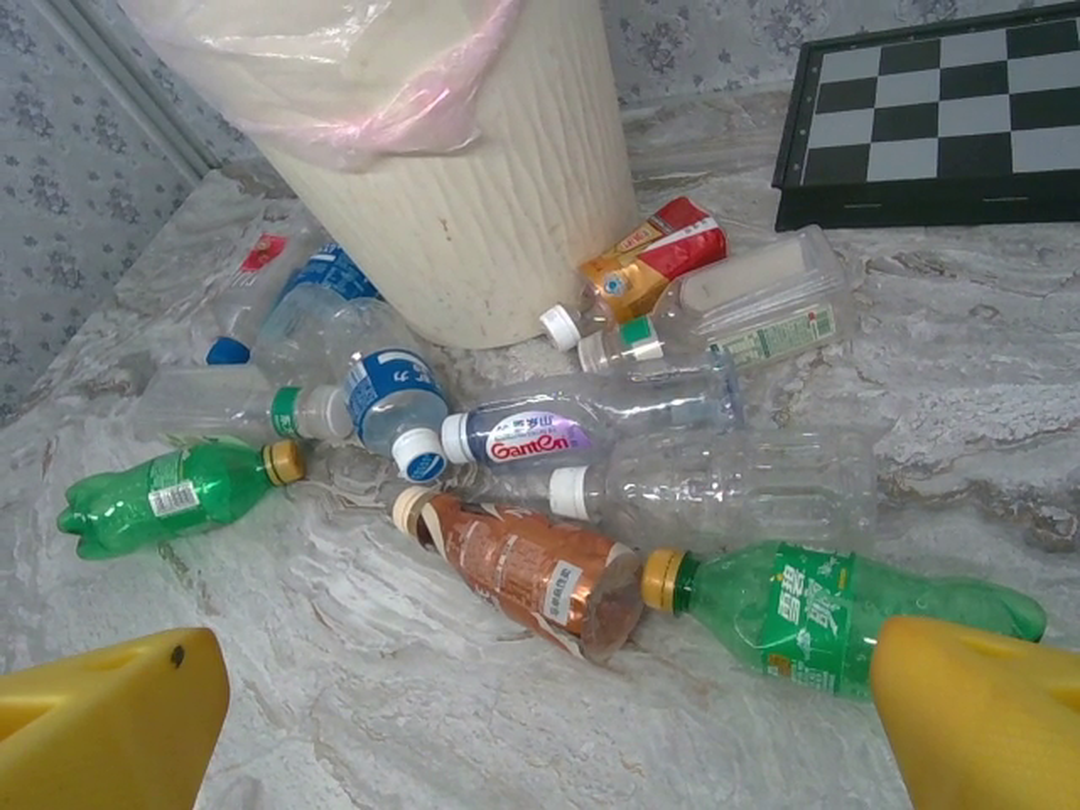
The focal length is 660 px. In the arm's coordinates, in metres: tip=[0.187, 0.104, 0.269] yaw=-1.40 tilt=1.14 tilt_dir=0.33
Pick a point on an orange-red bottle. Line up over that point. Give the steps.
Orange-red bottle: at (650, 253)
Where the gripper would land: below the picture
Gap right in the picture ≈ 0.008 m
Gap up in the picture ≈ 0.313 m
Picture right, in the arm's axes = (cos(yaw), sin(yaw)) = (cos(-1.40), sin(-1.40)) = (0.170, -0.985)
Picture up, in the arm's axes = (-sin(yaw), cos(yaw)) = (0.985, 0.170)
Move = gap right · picture right + gap up · picture up = 0.008 · (0.170, -0.985) + 0.313 · (0.985, 0.170) = (0.310, 0.045) m
New position = tip + move = (0.187, 0.104) + (0.310, 0.045) = (0.497, 0.149) m
Distance to move = √(0.310² + 0.045²) = 0.313 m
Lined up already (within 0.02 m)? 0.313 ≥ 0.02, so no
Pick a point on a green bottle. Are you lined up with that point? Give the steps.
Green bottle: at (169, 493)
Where the gripper would land: below the picture
Gap right in the picture ≈ -0.339 m
Gap up in the picture ≈ 0.206 m
Picture right, in the arm's axes = (cos(yaw), sin(yaw)) = (cos(-1.40), sin(-1.40)) = (0.170, -0.985)
Picture up, in the arm's axes = (-sin(yaw), cos(yaw)) = (0.985, 0.170)
Move = gap right · picture right + gap up · picture up = -0.339 · (0.170, -0.985) + 0.206 · (0.985, 0.170) = (0.145, 0.369) m
New position = tip + move = (0.187, 0.104) + (0.145, 0.369) = (0.332, 0.473) m
Distance to move = √(0.145² + 0.369²) = 0.396 m
Lined up (within 0.02 m)? 0.396 ≥ 0.02, so no
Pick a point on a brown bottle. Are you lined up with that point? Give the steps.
Brown bottle: at (530, 574)
Where the gripper would land: below the picture
Gap right in the picture ≈ -0.074 m
Gap up in the picture ≈ 0.104 m
Picture right, in the arm's axes = (cos(yaw), sin(yaw)) = (cos(-1.40), sin(-1.40)) = (0.170, -0.985)
Picture up, in the arm's axes = (-sin(yaw), cos(yaw)) = (0.985, 0.170)
Move = gap right · picture right + gap up · picture up = -0.074 · (0.170, -0.985) + 0.104 · (0.985, 0.170) = (0.090, 0.091) m
New position = tip + move = (0.187, 0.104) + (0.090, 0.091) = (0.277, 0.195) m
Distance to move = √(0.090² + 0.091²) = 0.128 m
Lined up (within 0.02 m)? 0.128 ≥ 0.02, so no
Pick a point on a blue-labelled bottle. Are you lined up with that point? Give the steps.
Blue-labelled bottle: at (390, 397)
Where the gripper would land: below the picture
Gap right in the picture ≈ -0.169 m
Gap up in the picture ≈ 0.239 m
Picture right, in the arm's axes = (cos(yaw), sin(yaw)) = (cos(-1.40), sin(-1.40)) = (0.170, -0.985)
Picture up, in the arm's axes = (-sin(yaw), cos(yaw)) = (0.985, 0.170)
Move = gap right · picture right + gap up · picture up = -0.169 · (0.170, -0.985) + 0.239 · (0.985, 0.170) = (0.207, 0.207) m
New position = tip + move = (0.187, 0.104) + (0.207, 0.207) = (0.394, 0.311) m
Distance to move = √(0.207² + 0.207²) = 0.293 m
Lined up (within 0.02 m)? 0.293 ≥ 0.02, so no
